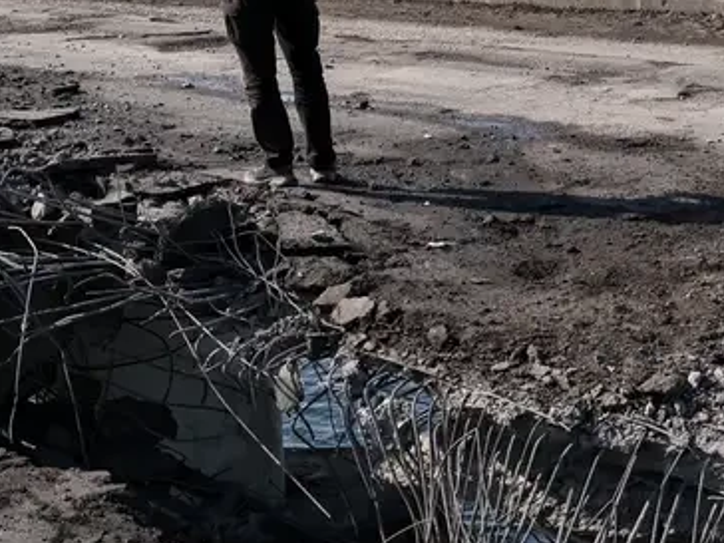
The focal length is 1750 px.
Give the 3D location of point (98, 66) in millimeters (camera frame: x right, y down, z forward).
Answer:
(-1706, -1335, 11563)

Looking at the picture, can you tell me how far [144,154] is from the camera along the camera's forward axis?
27.6 feet

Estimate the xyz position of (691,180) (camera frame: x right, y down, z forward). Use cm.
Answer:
(146, -41, 769)

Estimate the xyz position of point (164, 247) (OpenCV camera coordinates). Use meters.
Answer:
(-0.79, -0.10, 7.13)

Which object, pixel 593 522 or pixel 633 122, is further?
pixel 633 122

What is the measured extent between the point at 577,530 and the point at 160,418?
7.38 feet

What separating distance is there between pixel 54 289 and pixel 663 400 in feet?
8.93

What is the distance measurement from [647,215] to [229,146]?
2.48m

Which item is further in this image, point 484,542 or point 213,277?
point 213,277

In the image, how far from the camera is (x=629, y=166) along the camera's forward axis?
805cm

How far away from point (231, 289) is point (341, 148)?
2.00 meters

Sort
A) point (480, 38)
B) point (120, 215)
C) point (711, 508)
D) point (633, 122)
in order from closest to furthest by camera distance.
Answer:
point (711, 508) < point (120, 215) < point (633, 122) < point (480, 38)

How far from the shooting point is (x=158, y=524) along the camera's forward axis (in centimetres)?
522

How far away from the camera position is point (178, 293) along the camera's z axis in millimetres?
6814

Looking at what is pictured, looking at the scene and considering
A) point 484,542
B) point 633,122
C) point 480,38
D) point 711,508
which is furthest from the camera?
point 480,38

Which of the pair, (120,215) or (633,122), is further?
(633,122)

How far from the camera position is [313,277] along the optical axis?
6905 mm

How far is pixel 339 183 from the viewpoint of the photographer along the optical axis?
799cm

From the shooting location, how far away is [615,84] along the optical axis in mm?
10206

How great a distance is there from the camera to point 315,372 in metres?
6.35

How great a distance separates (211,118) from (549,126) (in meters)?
1.84

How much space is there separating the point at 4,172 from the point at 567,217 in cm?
257

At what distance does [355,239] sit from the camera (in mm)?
7225
